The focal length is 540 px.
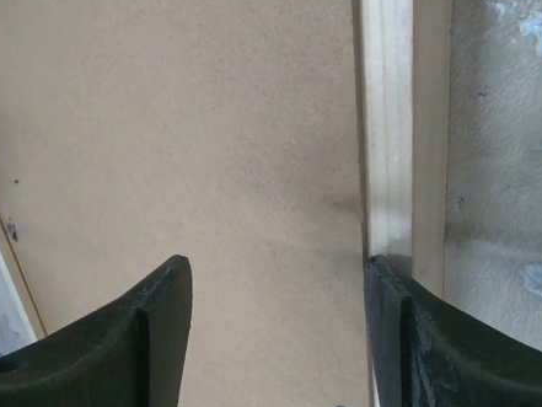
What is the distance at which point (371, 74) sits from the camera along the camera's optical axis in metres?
0.13

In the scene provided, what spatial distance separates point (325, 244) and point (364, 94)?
0.184 feet

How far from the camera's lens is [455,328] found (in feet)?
0.30

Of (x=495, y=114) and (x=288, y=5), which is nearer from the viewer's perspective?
(x=495, y=114)

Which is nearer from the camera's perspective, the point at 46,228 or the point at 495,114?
the point at 495,114

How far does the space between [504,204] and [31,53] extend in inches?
8.65

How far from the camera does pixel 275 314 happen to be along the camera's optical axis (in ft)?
0.68

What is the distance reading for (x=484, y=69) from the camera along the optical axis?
0.418 feet

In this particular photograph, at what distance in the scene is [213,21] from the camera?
0.17 m

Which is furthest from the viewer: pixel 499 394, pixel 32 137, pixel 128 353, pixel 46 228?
pixel 46 228

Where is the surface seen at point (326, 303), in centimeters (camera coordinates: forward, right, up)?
(18.5, 1.9, -3.5)

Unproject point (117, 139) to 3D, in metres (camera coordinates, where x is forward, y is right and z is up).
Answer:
(0.234, -0.067, 0.028)

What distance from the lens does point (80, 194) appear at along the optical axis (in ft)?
0.91

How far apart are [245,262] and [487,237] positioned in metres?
0.09

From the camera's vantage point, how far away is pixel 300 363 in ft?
0.68

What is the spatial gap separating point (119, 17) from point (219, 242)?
93mm

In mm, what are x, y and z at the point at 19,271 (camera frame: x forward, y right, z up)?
(393, -184, -50)

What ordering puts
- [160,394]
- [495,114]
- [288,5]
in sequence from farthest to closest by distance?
[288,5] → [495,114] → [160,394]

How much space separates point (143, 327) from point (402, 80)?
0.266 feet

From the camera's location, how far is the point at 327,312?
0.19 m

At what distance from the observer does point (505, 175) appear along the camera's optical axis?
0.442 ft

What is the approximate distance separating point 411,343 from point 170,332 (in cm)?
5.2

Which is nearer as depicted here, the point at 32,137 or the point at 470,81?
the point at 470,81
